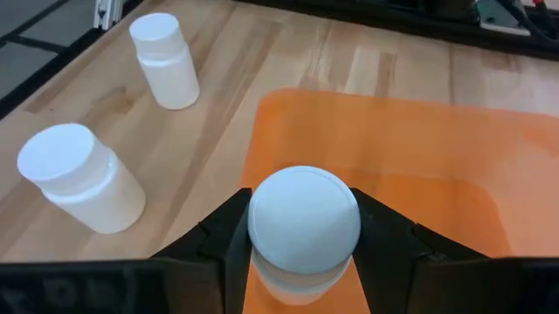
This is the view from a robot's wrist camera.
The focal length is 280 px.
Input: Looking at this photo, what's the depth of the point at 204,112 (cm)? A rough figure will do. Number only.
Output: 25
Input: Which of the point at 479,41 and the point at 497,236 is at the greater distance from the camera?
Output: point at 479,41
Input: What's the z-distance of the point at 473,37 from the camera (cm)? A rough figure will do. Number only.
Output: 31
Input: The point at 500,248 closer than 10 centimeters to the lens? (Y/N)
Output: N
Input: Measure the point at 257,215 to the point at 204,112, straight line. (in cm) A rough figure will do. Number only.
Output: 18
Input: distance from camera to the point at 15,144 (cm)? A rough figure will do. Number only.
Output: 23
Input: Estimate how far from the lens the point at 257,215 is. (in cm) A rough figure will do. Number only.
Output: 9
